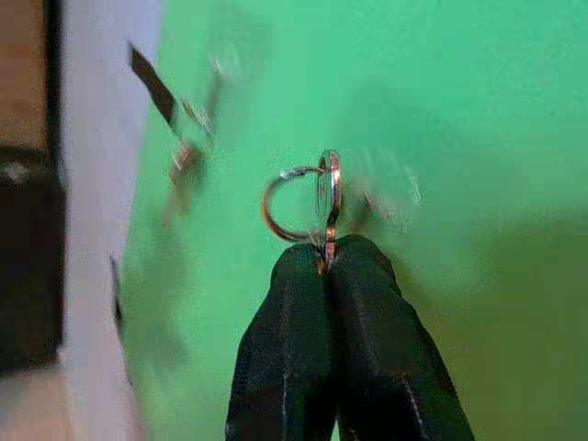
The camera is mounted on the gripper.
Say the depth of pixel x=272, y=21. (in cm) 13.7
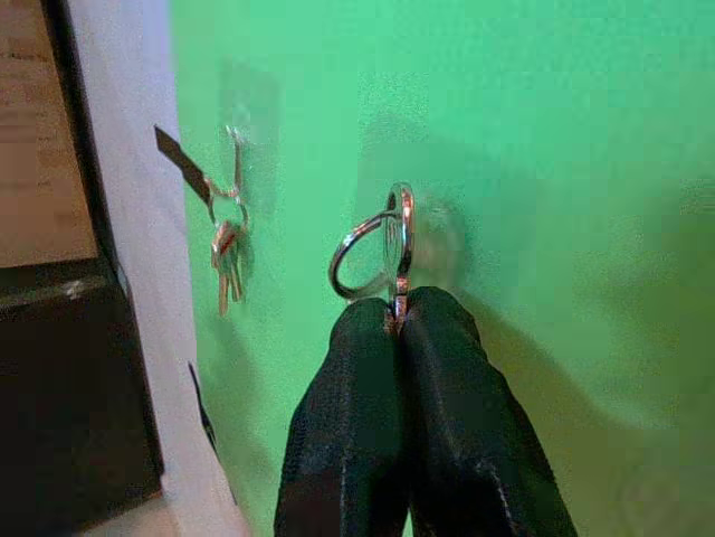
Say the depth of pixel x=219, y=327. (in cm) 27.1
